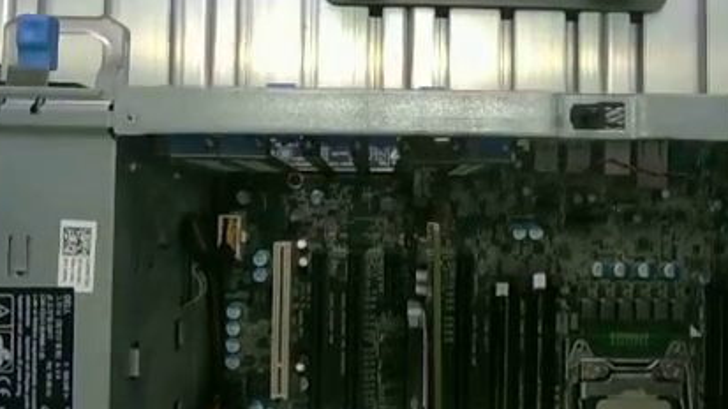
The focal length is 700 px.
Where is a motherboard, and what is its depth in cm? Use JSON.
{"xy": [505, 290], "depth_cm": 37.9}
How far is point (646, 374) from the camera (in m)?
0.394
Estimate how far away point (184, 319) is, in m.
0.345
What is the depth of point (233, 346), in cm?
38.4
